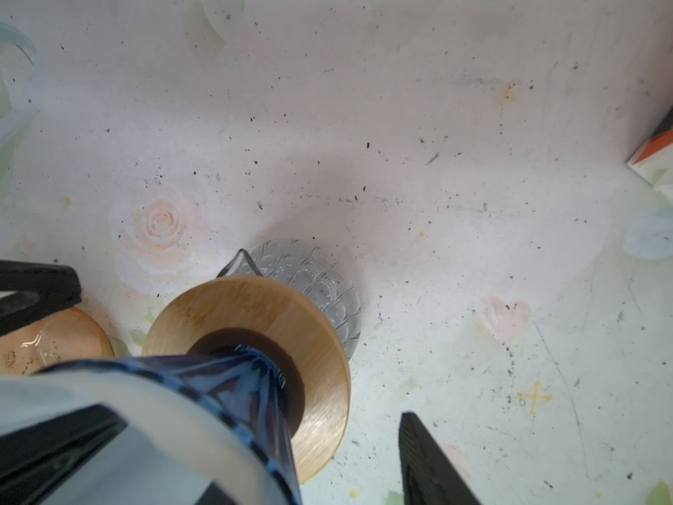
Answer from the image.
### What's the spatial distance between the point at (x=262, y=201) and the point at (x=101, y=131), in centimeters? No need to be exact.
Looks like 15 cm.

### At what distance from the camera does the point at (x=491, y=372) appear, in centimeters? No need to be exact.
I'd estimate 22 cm.

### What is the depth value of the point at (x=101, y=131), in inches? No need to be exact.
Somewhere near 9 in.

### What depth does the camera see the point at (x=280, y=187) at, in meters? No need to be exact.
Looks like 0.22 m.

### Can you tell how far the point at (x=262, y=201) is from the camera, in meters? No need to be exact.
Roughly 0.23 m from the viewpoint.

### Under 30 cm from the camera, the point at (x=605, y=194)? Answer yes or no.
yes

